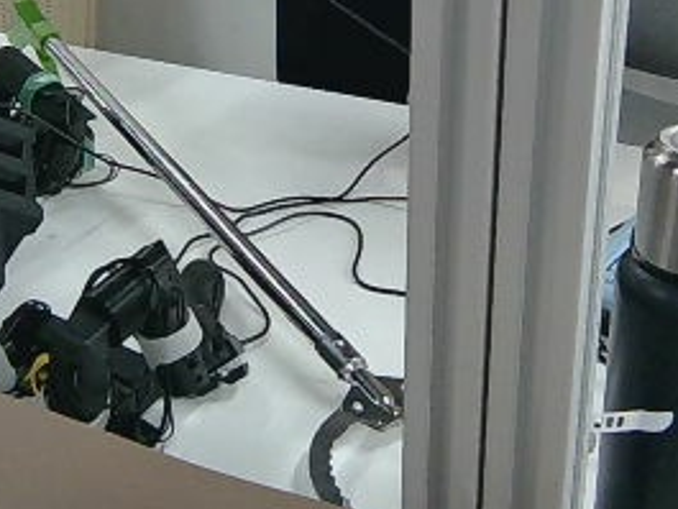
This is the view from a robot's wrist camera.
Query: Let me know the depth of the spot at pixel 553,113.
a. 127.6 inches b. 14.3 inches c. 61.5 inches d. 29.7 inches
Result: b. 14.3 inches
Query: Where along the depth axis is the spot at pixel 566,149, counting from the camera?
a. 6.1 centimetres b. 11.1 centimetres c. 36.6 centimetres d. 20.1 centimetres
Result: c. 36.6 centimetres
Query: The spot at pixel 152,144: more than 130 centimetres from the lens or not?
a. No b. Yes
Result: a. No
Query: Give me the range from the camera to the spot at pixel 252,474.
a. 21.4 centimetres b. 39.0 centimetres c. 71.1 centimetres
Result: c. 71.1 centimetres
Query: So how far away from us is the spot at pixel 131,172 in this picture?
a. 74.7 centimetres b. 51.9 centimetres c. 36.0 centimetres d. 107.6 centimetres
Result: d. 107.6 centimetres
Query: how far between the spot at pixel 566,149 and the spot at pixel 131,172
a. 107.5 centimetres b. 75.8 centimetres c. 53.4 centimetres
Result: b. 75.8 centimetres
